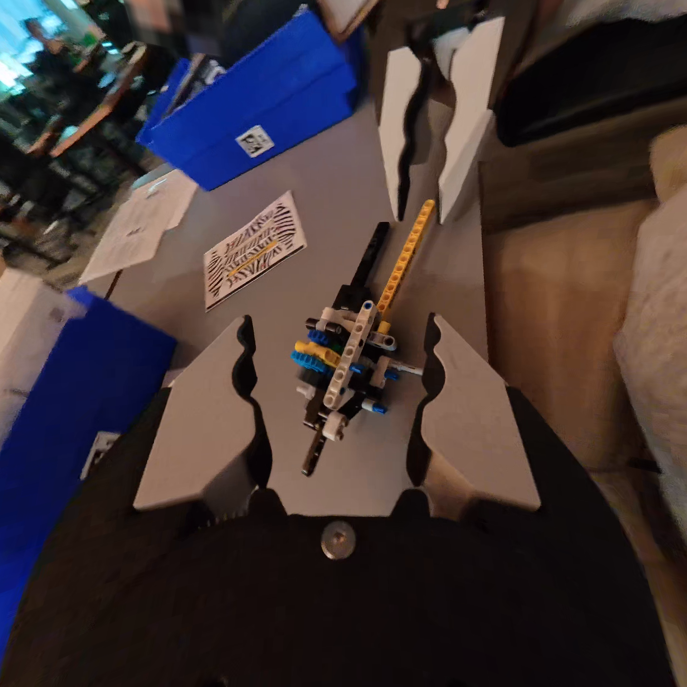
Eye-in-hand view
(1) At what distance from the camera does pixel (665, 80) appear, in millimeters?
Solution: I'd estimate 175 mm.
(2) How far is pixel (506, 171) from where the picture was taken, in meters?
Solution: Depth: 1.039 m.
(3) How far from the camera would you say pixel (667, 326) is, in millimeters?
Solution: Roughly 107 mm from the viewpoint.
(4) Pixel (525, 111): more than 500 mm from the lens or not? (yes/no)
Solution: no
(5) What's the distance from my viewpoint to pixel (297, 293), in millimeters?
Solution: Somewhere near 279 mm.
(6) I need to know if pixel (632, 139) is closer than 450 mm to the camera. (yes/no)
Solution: no
